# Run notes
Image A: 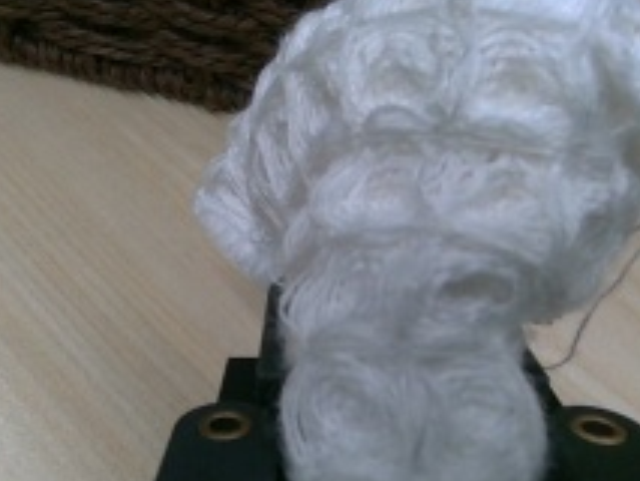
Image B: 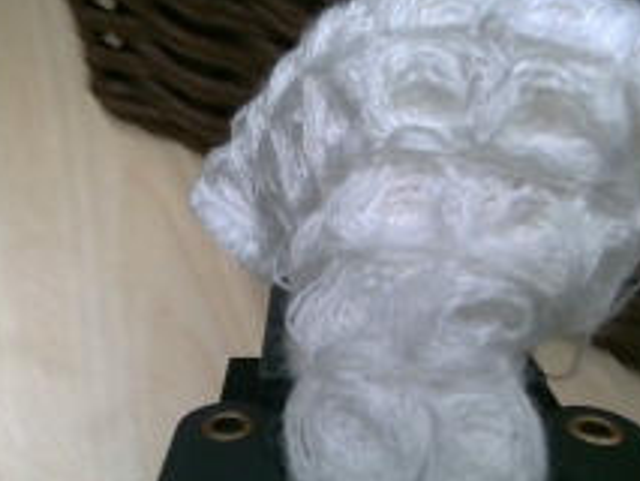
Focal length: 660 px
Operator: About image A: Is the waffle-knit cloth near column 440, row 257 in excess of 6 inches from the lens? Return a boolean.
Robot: False
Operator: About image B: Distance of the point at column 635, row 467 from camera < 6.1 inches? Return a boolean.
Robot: True
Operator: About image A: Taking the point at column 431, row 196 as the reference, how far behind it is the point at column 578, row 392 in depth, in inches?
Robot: Approximately 3.3 inches.
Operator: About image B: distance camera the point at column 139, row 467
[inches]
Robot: Approximately 5.4 inches.
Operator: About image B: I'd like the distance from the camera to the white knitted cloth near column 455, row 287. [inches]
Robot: Approximately 2.6 inches.
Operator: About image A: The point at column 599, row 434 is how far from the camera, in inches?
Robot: Approximately 3.0 inches.
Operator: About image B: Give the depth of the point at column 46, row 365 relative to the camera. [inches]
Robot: Approximately 5.7 inches.
